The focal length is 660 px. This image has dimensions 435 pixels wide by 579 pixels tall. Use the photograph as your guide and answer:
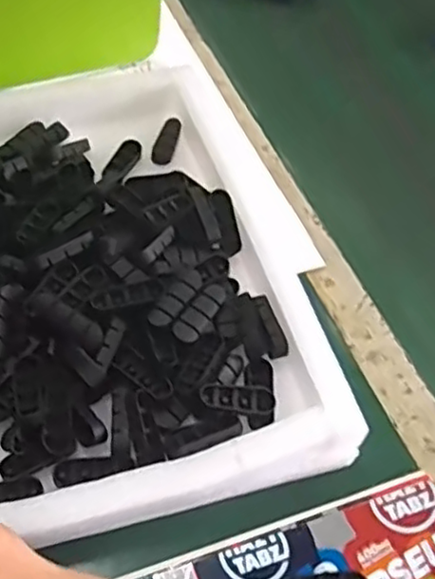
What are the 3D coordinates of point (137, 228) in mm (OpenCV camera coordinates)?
(-57, -41, 459)

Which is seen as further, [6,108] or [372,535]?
[6,108]

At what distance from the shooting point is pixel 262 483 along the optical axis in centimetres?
39.1

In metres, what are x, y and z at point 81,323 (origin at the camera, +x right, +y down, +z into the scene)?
(-0.084, 0.021, 0.395)

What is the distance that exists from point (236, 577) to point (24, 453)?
0.140 m

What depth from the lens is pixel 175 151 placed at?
1.781ft

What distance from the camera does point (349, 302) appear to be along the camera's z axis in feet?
1.661

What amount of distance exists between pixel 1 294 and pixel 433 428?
296 mm

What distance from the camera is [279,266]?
1.461 feet

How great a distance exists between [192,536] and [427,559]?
134mm

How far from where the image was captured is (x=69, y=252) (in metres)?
0.425

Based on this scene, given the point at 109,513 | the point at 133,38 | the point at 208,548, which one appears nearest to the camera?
the point at 109,513

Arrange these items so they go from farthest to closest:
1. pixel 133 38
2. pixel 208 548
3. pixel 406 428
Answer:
pixel 133 38, pixel 406 428, pixel 208 548

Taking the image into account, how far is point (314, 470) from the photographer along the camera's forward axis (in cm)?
40.3

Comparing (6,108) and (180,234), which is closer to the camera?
(180,234)

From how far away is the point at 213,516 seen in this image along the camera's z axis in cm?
38.8

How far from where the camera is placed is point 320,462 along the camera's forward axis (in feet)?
1.313

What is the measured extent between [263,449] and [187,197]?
193 mm

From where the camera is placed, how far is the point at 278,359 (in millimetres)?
434

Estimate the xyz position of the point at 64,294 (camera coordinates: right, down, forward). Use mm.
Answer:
(-100, 4, 417)

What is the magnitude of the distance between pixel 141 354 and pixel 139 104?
25.3cm

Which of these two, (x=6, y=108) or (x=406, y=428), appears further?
(x=6, y=108)

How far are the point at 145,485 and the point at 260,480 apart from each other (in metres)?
0.076
